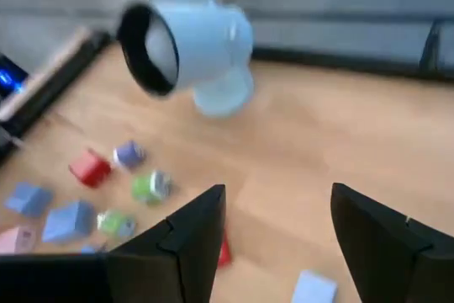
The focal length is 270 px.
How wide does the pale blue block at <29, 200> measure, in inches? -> 2.3 in
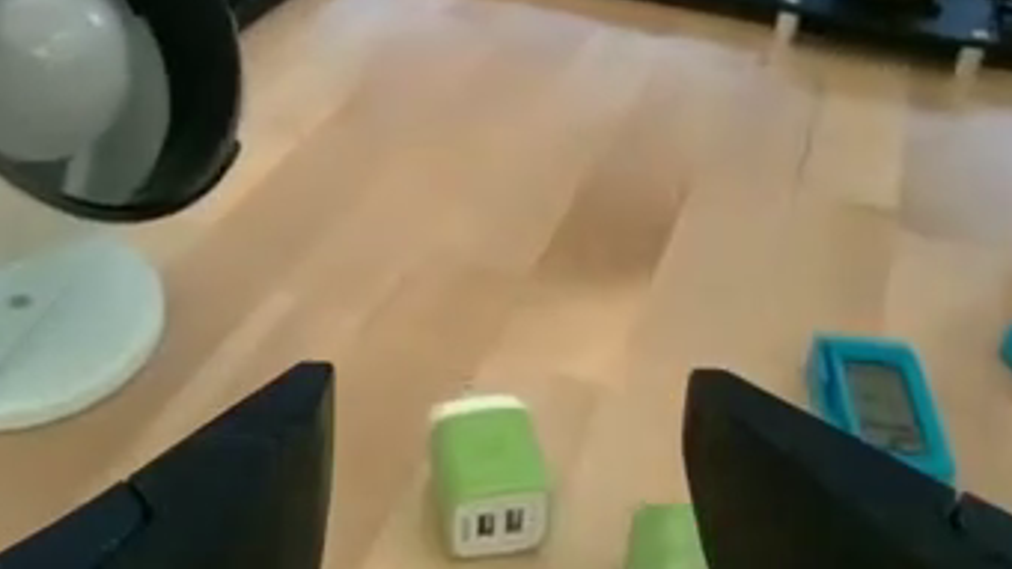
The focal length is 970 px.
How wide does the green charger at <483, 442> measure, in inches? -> 1.3 in
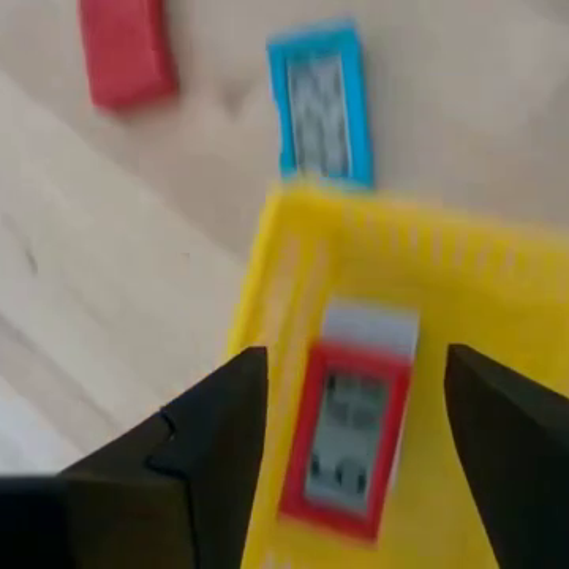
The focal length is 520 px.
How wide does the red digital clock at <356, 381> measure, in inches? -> 1.3 in
